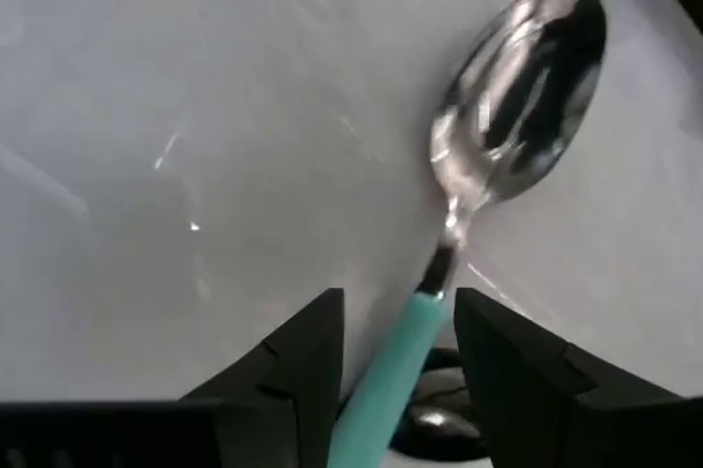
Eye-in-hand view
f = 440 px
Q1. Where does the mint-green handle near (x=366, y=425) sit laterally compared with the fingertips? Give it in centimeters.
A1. 1.2 cm left

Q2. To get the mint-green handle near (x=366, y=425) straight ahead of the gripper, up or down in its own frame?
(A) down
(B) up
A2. A

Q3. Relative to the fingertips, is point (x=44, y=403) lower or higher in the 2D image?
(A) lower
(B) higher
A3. A

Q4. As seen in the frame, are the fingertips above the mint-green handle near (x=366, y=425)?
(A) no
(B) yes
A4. B

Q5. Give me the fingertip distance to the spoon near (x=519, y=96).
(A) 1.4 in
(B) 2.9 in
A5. B

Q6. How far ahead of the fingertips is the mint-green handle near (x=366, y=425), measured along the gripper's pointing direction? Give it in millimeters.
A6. 8 mm

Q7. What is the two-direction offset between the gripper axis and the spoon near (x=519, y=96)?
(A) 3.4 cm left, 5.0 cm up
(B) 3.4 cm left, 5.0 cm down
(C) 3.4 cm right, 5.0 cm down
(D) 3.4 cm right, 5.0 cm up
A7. D

